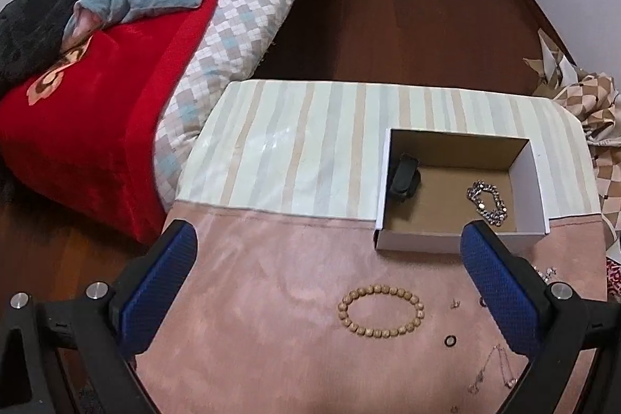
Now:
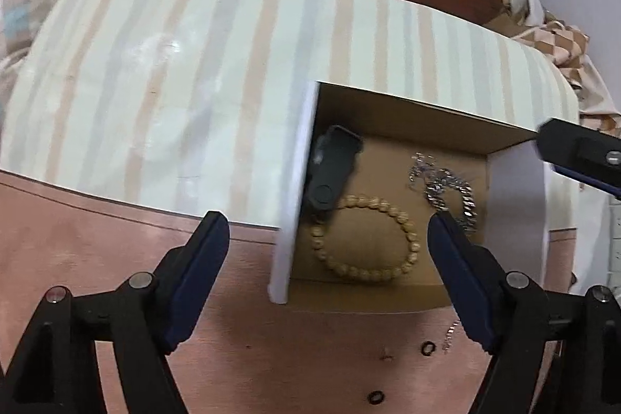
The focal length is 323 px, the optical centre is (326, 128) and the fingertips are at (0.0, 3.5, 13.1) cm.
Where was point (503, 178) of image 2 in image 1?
[518, 179]
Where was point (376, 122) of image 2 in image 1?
[432, 157]
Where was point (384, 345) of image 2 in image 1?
[455, 296]
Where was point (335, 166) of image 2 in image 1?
[406, 171]
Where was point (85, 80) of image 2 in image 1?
[249, 149]
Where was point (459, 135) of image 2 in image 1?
[485, 155]
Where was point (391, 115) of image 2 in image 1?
[436, 146]
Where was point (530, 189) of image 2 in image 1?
[533, 179]
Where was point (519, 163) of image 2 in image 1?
[525, 164]
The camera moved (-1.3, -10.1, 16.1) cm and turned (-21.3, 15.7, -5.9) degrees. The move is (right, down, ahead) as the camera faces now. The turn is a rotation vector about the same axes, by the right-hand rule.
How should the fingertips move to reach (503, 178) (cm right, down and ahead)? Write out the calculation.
In image 1: (518, 179)
Lens distortion: too large to triangulate
Depth by eye ≈ 23.7 cm
Right of the camera ≈ 14.6 cm
Down from the camera ≈ 4.2 cm
From the fingertips = (right, down, depth) − fingertips = (14.6, 4.2, 23.7) − (0.0, 3.5, 13.1) = (14.6, 0.7, 10.6) cm
If I closed now, would that point be between the fingertips? no
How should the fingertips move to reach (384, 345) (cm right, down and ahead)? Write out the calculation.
In image 1: (455, 296)
Lens distortion: noticeable, but triangulation still works here
Without the rotation = (455, 296) rotated by (21.3, -15.7, 5.9) degrees = (342, 163)
Disparity in y = 163 − 345 = -182 px
Pixels from centre = 163 − 128 = 35 px
Depth = (focal length × move down − pixels from centre × move ahead) / disparity = (323 × (-10.1) − 35 × 16.1) / (-182) = (-3262.3 − 563.5) / (-182) = -3825.8 / (-182) = 21.0 cm
Right of the camera ≈ 4.6 cm
Down from the camera ≈ 17.1 cm
From the fingertips = (right, down, depth) − fingertips = (4.6, 17.1, 21.0) − (0.0, 3.5, 13.1) = (4.6, 13.6, 7.9) cm
If I closed now, would that point be between the fingertips? no
